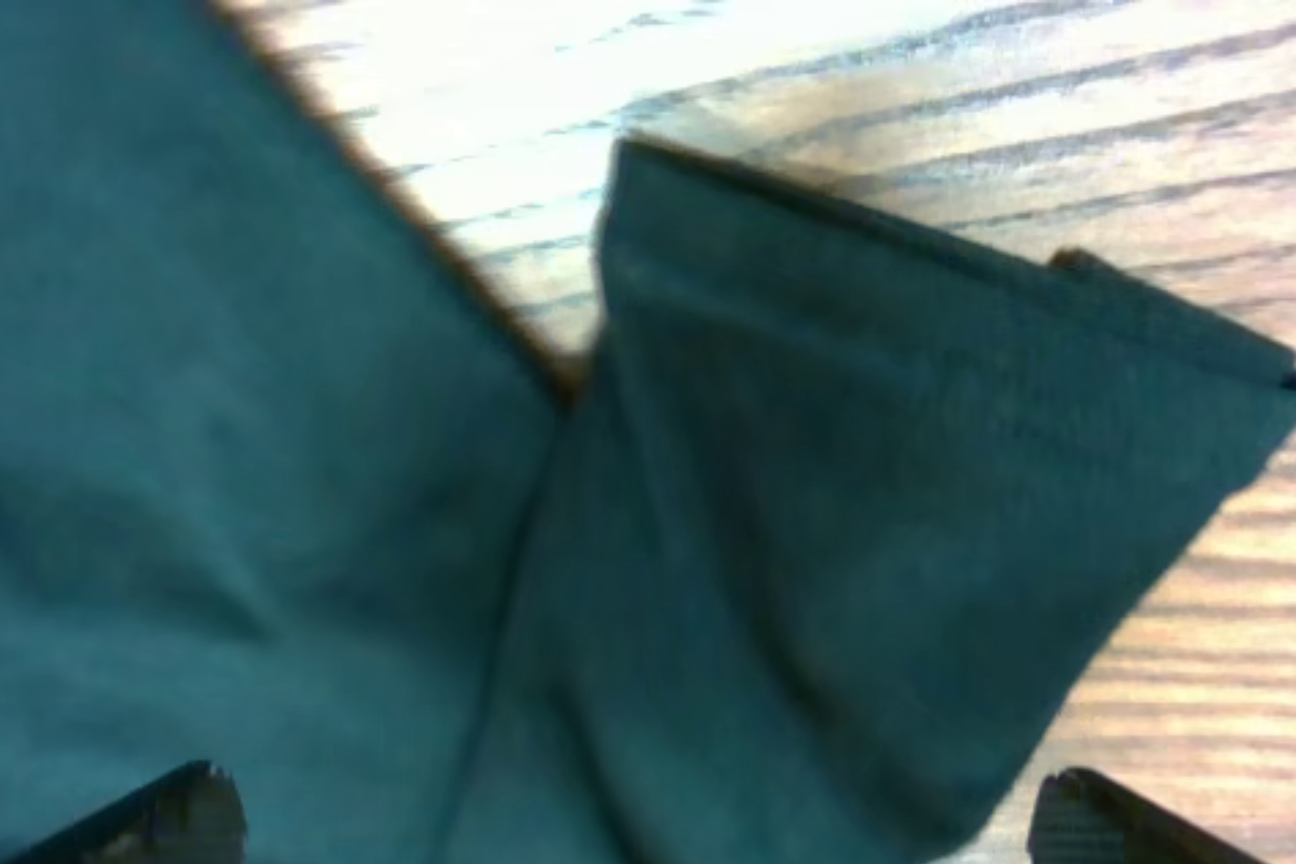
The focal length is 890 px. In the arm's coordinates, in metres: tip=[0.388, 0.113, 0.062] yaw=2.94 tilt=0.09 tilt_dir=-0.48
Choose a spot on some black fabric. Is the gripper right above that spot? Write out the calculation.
Black fabric: at (616, 657)
Going straight down, the gripper lands at: (667, 546)
Gap right in the picture ≈ -0.009 m
Gap up in the picture ≈ -0.023 m
Picture right, in the arm's axes = (cos(yaw), sin(yaw)) = (cos(2.94), sin(2.94)) = (-0.980, 0.200)
Picture up, in the arm's axes = (-sin(yaw), cos(yaw)) = (-0.200, -0.980)
Move = gap right × picture right + gap up × picture up = -0.009 × (-0.980, 0.200) + (-0.023) × (-0.200, -0.980) = (0.013, 0.021) m
New position = tip + move = (0.388, 0.113) + (0.013, 0.021) = (0.401, 0.134) m
Length of the move = √(0.013² + 0.021²) = 0.025 m
Lined up (within 0.02 m)? 0.025 ≥ 0.02, so no
